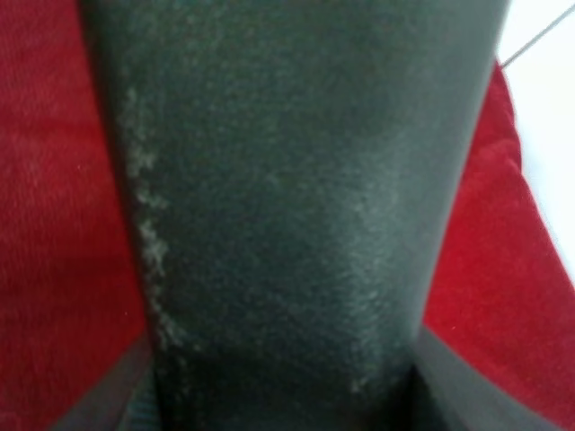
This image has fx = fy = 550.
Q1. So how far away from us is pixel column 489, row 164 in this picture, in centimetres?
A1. In camera coordinates, pixel column 489, row 164 has a depth of 28.8 cm.

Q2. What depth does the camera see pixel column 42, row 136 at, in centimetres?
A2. The camera's distance to pixel column 42, row 136 comes out to 18.3 cm.

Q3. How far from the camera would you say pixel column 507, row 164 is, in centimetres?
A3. Pixel column 507, row 164 sits 29.1 cm from the camera.

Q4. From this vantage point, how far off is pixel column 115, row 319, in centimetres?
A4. By my estimate, pixel column 115, row 319 is 17.9 cm from the camera.

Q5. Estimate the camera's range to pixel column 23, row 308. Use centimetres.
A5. Seen from the camera, pixel column 23, row 308 lies at a depth of 16.9 cm.

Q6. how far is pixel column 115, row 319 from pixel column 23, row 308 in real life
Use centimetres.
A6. Measured point to point, pixel column 23, row 308 and pixel column 115, row 319 are 2.7 cm apart.

